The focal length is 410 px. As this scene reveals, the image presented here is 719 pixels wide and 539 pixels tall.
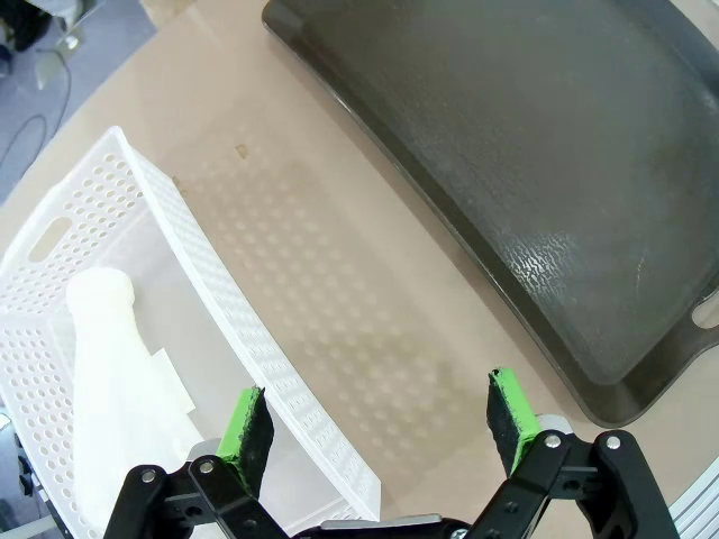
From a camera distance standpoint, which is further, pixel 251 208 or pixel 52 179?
pixel 52 179

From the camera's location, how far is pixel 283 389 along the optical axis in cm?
20.2

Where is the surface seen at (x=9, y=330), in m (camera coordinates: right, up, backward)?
(-0.295, -0.047, -0.250)

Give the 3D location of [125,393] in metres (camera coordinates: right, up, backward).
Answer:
(-0.149, -0.075, -0.222)

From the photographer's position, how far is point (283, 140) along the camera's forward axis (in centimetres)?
27.4

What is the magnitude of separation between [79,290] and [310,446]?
0.624 ft

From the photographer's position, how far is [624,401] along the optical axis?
0.210 m

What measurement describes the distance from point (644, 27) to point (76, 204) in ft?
1.551

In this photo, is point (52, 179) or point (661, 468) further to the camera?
point (52, 179)

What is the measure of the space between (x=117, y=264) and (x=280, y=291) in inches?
5.69

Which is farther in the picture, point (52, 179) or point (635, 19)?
point (52, 179)

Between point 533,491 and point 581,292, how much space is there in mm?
192

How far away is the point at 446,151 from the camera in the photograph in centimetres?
25.5

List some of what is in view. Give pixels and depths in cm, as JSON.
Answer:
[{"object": "tray", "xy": [529, 157], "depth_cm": 24.6}]

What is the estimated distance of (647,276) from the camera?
0.228m

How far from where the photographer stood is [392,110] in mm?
263

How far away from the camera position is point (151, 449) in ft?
0.684

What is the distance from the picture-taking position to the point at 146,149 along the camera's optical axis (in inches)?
11.59
